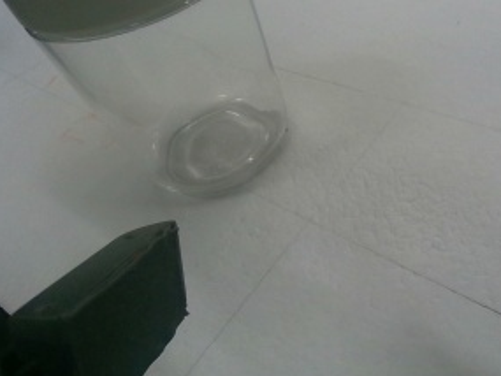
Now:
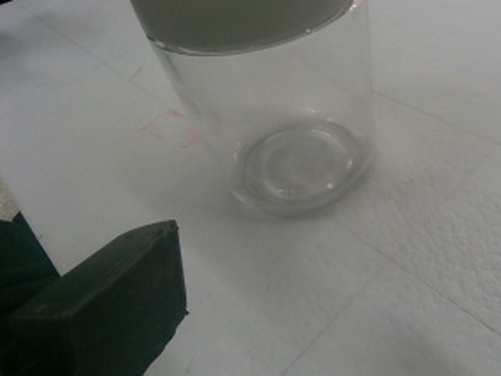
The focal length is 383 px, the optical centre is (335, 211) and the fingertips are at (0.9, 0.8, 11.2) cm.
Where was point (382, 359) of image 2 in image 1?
[305, 309]
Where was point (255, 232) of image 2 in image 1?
[181, 215]
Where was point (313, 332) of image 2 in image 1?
[241, 297]
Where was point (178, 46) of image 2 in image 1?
[56, 34]
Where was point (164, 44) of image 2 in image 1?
[41, 34]
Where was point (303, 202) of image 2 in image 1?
[225, 180]
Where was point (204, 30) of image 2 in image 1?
[76, 14]
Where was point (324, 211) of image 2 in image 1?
[245, 187]
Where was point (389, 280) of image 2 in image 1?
[308, 239]
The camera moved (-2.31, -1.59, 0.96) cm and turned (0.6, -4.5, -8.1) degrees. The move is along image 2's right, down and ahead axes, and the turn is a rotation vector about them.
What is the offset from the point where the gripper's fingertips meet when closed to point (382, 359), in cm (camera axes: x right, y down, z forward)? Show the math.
In image 1: (305, 309)
Lens distortion: small
Without the rotation = (305, 309) rotated by (-0.6, 4.5, 8.1) degrees = (321, 310)
Parallax in x = 321 - 382 = -61 px
Pixels from centre = 321 - 335 = -14 px
Depth = (focal length * move right - pixels from centre * move ahead) / parallax = (383 * (-2.31) - (-14) * 0.96) / (-61) = (-884.73 - (-13.44)) / (-61) = -871.29 / (-61) = 14.3 cm
Right of the camera = (x - centre x) * depth / focal length = (382 - 335) * 14.3 / 383 = 1.8 cm
Down from the camera = (y - centre y) * depth / focal length = (359 - 211) * 14.3 / 383 = 5.5 cm
Offset = (right, down, depth) - fingertips = (1.8, 5.5, 14.3) - (0.9, 0.8, 11.2) = (0.9, 4.7, 3.1) cm
Is that point where the fingertips would close? no
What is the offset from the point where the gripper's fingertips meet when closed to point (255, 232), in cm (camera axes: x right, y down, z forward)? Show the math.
In image 1: (181, 215)
Lens distortion: small
Without the rotation = (181, 215) rotated by (-0.6, 4.5, 8.1) degrees = (216, 200)
Parallax in x = 216 - 255 = -39 px
Pixels from centre = 216 - 335 = -119 px
Depth = (focal length * move right - pixels from centre * move ahead) / parallax = (383 * (-2.31) - (-119) * 0.96) / (-39) = (-884.73 - (-114.24)) / (-39) = -770.49 / (-39) = 19.8 cm
Right of the camera = (x - centre x) * depth / focal length = (255 - 335) * 19.8 / 383 = -4.1 cm
Down from the camera = (y - centre y) * depth / focal length = (232 - 211) * 19.8 / 383 = 1.1 cm
Offset = (right, down, depth) - fingertips = (-4.1, 1.1, 19.8) - (0.9, 0.8, 11.2) = (-5.0, 0.3, 8.6) cm
Is that point where the fingertips would close? no
